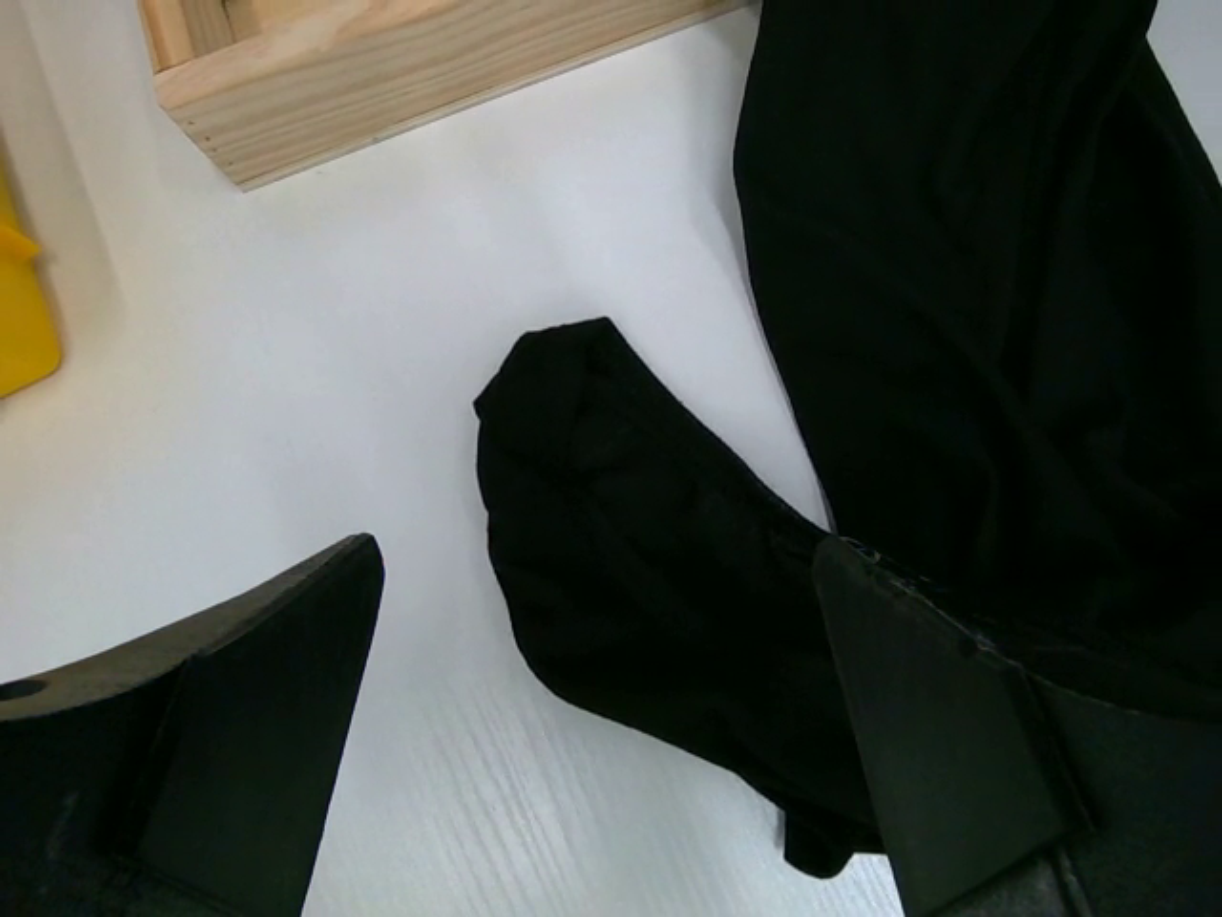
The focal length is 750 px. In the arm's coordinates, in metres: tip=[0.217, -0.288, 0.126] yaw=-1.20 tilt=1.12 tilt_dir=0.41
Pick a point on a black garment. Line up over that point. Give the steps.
Black garment: pixel (652, 564)
Where the gripper would land: (630, 601)
Error right in the image ~ 0.007 m
Error up in the image ~ 0.012 m
Image right, in the arm's axes = (cos(yaw), sin(yaw)) = (cos(-1.20), sin(-1.20)) = (0.362, -0.932)
Image up, in the arm's axes = (-sin(yaw), cos(yaw)) = (0.932, 0.362)
Move = error right * image right + error up * image up = 0.007 * (0.362, -0.932) + 0.012 * (0.932, 0.362) = (0.014, -0.002) m
New position = tip + move = (0.217, -0.288) + (0.014, -0.002) = (0.231, -0.290) m
Length of the move = sqrt(0.014**2 + (-0.002)**2) = 0.014 m
Lined up to begin with (within 0.02 m)? 0.014 < 0.02, so yes
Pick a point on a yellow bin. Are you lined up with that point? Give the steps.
Yellow bin: pixel (27, 329)
Where the gripper would land: (630, 601)
Error right in the image ~ -0.234 m
Error up in the image ~ 0.102 m
Image right, in the arm's axes = (cos(yaw), sin(yaw)) = (cos(-1.20), sin(-1.20)) = (0.362, -0.932)
Image up, in the arm's axes = (-sin(yaw), cos(yaw)) = (0.932, 0.362)
Move = error right * image right + error up * image up = -0.234 * (0.362, -0.932) + 0.102 * (0.932, 0.362) = (0.010, 0.255) m
New position = tip + move = (0.217, -0.288) + (0.010, 0.255) = (0.227, -0.033) m
Length of the move = sqrt(0.010**2 + 0.255**2) = 0.255 m
Lined up (within 0.02 m)? 0.255 >= 0.02, so no
